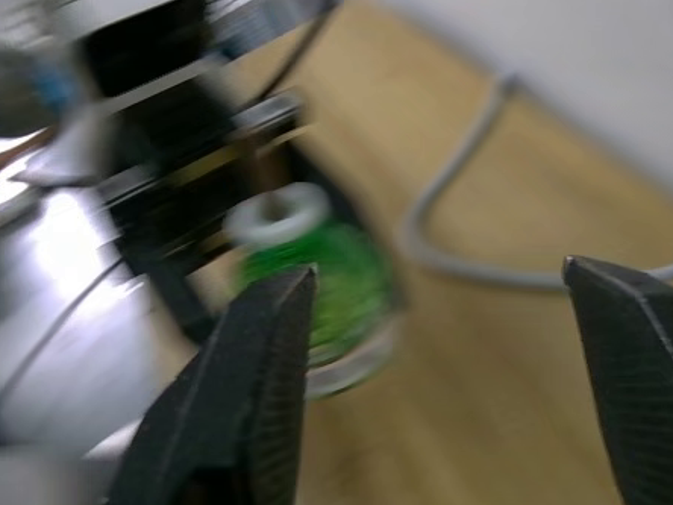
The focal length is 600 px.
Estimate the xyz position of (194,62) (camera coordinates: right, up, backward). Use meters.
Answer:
(-0.043, 0.057, -0.180)

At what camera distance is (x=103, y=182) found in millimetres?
189

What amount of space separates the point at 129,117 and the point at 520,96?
1.005 feet

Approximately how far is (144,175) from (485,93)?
0.299 meters

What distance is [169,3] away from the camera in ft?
0.502

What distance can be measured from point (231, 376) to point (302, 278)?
0.025 m

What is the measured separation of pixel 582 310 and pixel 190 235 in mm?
143

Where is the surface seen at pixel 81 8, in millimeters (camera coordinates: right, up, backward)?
(-64, 62, -150)

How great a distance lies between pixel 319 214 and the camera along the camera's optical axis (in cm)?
17.9

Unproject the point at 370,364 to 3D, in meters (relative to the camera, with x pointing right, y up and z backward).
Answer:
(0.010, -0.033, -0.174)

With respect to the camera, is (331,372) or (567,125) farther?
(567,125)

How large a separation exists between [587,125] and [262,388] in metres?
0.331

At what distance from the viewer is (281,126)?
0.199m

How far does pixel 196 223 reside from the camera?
20.4 cm

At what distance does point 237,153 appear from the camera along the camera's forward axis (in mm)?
198

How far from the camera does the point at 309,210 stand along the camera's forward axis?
0.593 ft

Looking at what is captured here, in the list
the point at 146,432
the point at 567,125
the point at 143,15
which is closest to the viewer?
the point at 146,432

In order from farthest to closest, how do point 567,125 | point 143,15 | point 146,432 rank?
1. point 567,125
2. point 143,15
3. point 146,432

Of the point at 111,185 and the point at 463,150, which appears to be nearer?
the point at 111,185

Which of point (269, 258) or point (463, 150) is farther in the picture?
point (463, 150)

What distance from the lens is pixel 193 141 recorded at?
0.192 m

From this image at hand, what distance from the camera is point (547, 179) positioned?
0.345 m
